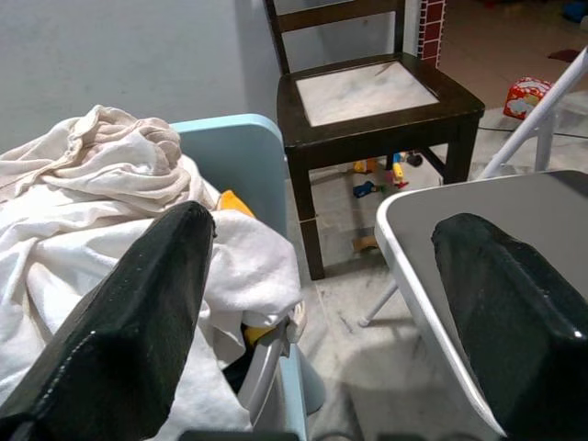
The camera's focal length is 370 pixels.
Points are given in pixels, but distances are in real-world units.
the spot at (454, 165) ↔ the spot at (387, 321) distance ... 40.6 cm.
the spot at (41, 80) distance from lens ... 104.2 cm.
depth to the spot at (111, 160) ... 23.2 cm.
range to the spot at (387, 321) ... 92.1 cm.
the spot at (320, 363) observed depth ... 87.5 cm.
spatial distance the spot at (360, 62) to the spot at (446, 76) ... 23.9 cm.
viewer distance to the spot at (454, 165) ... 83.0 cm.
